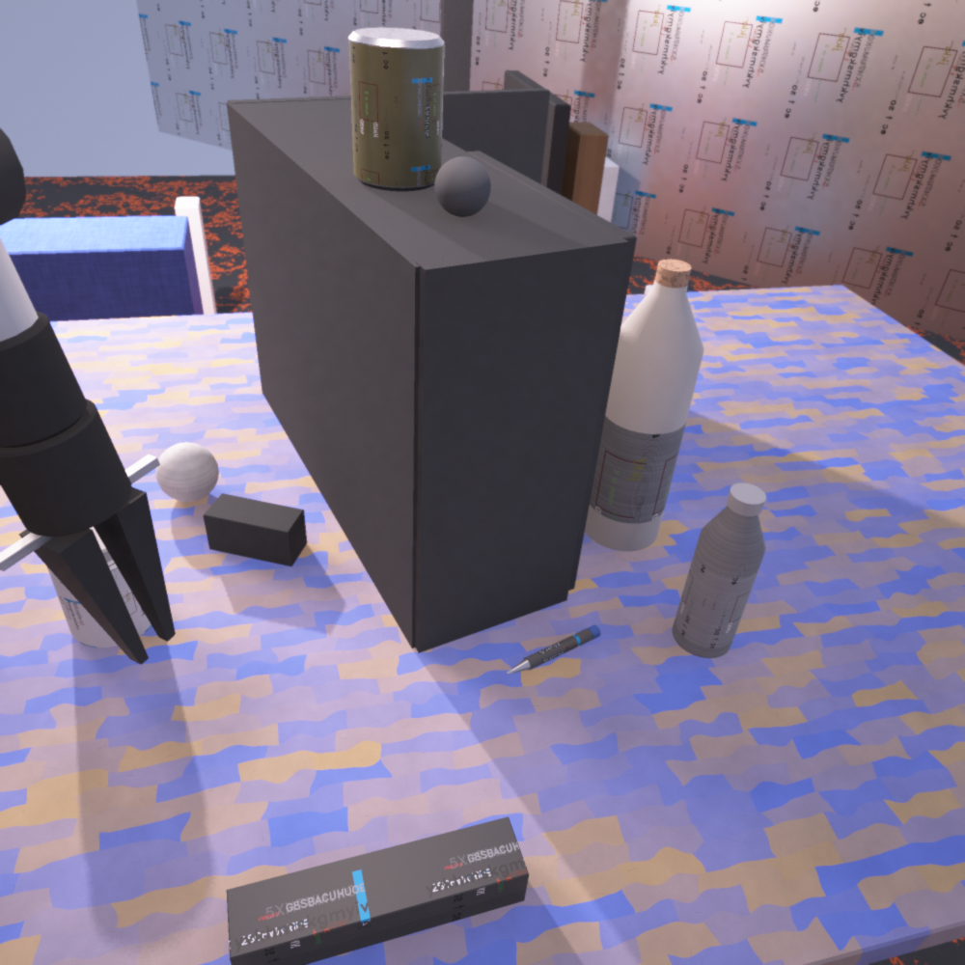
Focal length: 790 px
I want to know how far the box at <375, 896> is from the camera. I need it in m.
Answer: 0.517m
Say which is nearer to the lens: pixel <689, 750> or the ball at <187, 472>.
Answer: pixel <689, 750>
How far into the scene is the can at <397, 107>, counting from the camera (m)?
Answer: 0.607m
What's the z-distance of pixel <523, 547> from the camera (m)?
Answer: 0.722m
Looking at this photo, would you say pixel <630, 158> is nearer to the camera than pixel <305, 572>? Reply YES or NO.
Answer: NO
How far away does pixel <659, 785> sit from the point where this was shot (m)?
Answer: 0.639m
